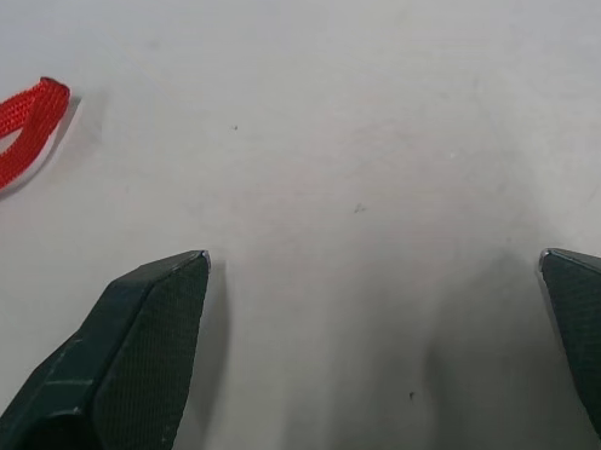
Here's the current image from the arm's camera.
Who's farther from the camera here, the spot at pixel (405, 107) or the spot at pixel (439, 374)? Tell me briefly.
My answer is the spot at pixel (405, 107).
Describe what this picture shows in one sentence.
Two dark gripper fingers reach in from the lower corners over a mostly bare, pale surface with a few small specks, and a loop of red woven cord pokes in at the left edge.
Looking at this photo, what's the depth of the point near (3, 145)? Tell me briefly.
Roughly 14.7 centimetres.
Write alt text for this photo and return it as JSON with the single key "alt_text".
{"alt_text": "Dark gripper fingers above a pale, lightly marked surface, with a red cord loop at the upper left"}
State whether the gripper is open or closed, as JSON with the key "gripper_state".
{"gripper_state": "open"}
How far from the camera would you say the spot at pixel (497, 259) is? Tell me briefly.
That's 10.3 centimetres.
